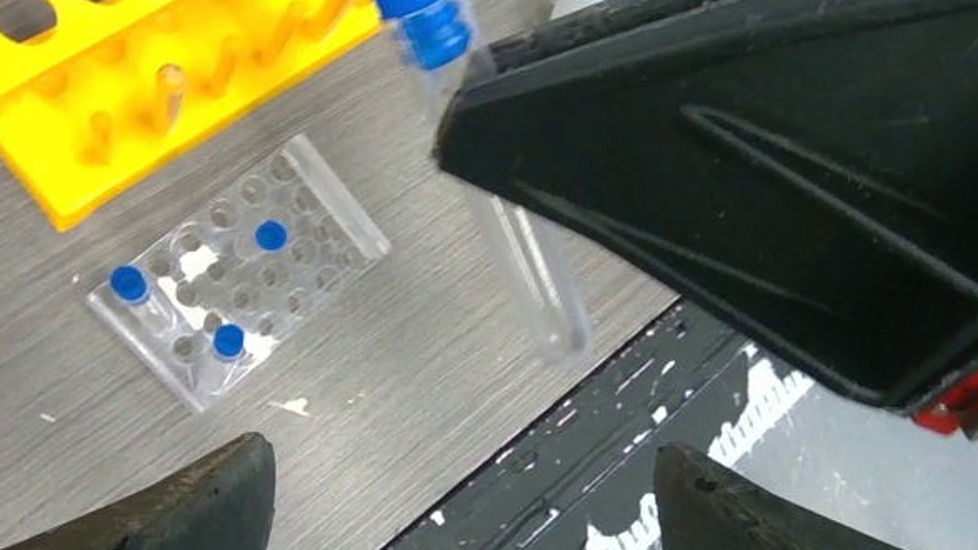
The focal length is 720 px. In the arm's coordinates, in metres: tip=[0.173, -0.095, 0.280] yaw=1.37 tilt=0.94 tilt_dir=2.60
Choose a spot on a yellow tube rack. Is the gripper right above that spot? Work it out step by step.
Yellow tube rack: pixel (92, 99)
Where the gripper would land: (264, 391)
Gap right in the picture ≈ -0.083 m
Gap up in the picture ≈ 0.141 m
Picture right, in the arm's axes = (cos(yaw), sin(yaw)) = (cos(1.37), sin(1.37)) = (0.199, 0.980)
Picture up, in the arm's axes = (-sin(yaw), cos(yaw)) = (-0.980, 0.199)
Move = gap right * picture right + gap up * picture up = -0.083 * (0.199, 0.980) + 0.141 * (-0.980, 0.199) = (-0.155, -0.053) m
Target = tip + move = (0.173, -0.095) + (-0.155, -0.053) = (0.018, -0.148) m
Length of the move = sqrt((-0.155)^2 + (-0.053)^2) = 0.164 m
Lined up (within 0.02 m)? 0.164 >= 0.02, so no
